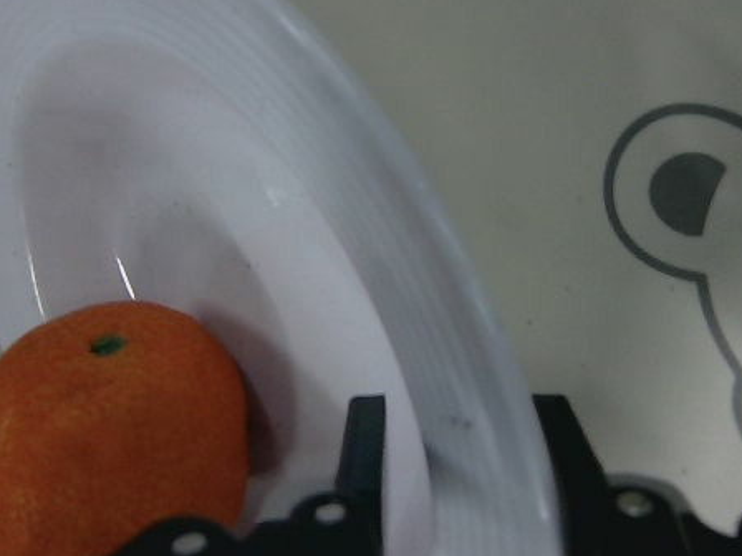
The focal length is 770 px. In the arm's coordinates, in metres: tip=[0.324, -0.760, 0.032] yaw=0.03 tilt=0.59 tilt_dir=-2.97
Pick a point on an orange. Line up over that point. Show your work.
Orange: at (106, 429)
Going straight down, the gripper lands at: (522, 380)
Error right in the picture ~ -0.080 m
Error up in the picture ~ -0.009 m
Picture right, in the arm's axes = (cos(yaw), sin(yaw)) = (cos(0.03), sin(0.03)) = (1.000, 0.030)
Picture up, in the arm's axes = (-sin(yaw), cos(yaw)) = (-0.030, 1.000)
Move = error right * picture right + error up * picture up = -0.080 * (1.000, 0.030) + (-0.009) * (-0.030, 1.000) = (-0.080, -0.011) m
New position = tip + move = (0.324, -0.760) + (-0.080, -0.011) = (0.244, -0.771) m
Distance to move = sqrt((-0.080)**2 + (-0.011)**2) = 0.081 m
Lined up already (within 0.02 m)? 0.081 >= 0.02, so no
